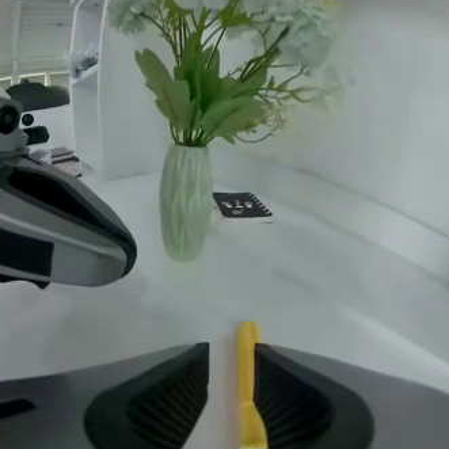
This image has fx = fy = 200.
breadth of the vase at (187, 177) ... 4.9 cm.
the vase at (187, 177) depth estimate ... 17.2 cm.
